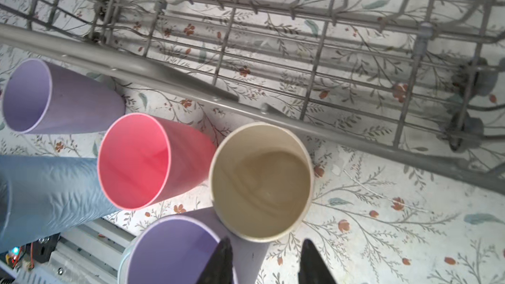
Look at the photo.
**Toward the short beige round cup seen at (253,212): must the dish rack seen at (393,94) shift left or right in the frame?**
left

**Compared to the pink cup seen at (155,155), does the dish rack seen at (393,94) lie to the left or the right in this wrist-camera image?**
right

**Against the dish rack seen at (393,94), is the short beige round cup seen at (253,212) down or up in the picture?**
down

